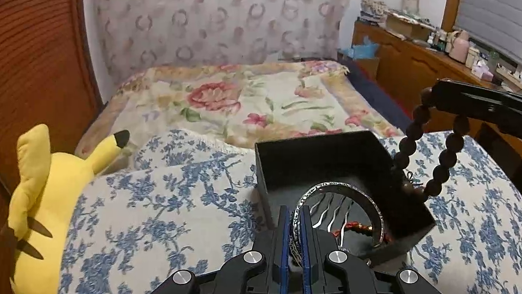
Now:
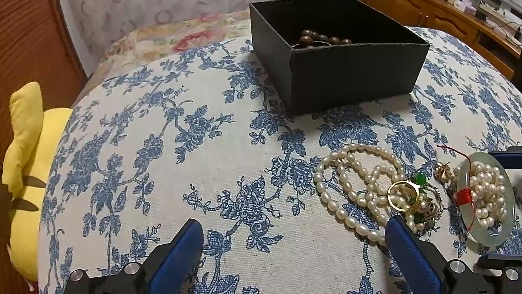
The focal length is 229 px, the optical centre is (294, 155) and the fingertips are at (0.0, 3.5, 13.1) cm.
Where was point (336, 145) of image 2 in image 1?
out of view
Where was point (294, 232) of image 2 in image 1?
out of view
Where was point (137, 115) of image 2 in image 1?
[142, 247]
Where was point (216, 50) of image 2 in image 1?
[219, 176]
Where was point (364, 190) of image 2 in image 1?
out of view
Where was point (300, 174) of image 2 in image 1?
out of view
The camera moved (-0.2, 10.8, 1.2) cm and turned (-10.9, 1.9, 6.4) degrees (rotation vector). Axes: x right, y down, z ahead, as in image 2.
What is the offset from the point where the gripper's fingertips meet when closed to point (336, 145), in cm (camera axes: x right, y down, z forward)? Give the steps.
Match in image 1: out of view, so can't triangulate
Estimated depth ≈ 15.5 cm
Right of the camera = (x − centre x) × depth ÷ focal length = (336 − 294) × 15.5 ÷ 229 = 2.8 cm
Down from the camera = (y − centre y) × depth ÷ focal length = (145 − 155) × 15.5 ÷ 229 = -0.7 cm
Offset = (right, down, depth) − fingertips = (2.8, -0.7, 15.5) − (0.0, 3.5, 13.1) = (2.8, -4.2, 2.4) cm
Between the fingers? no
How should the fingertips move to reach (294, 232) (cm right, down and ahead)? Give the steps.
Match in image 1: out of view, so can't triangulate
Estimated depth ≈ 11.7 cm
Right of the camera ≈ 0.0 cm
Down from the camera ≈ 4.1 cm
Offset = (right, down, depth) − fingertips = (0.0, 4.1, 11.7) − (0.0, 3.5, 13.1) = (0.0, 0.6, -1.4) cm
Between the fingers? yes
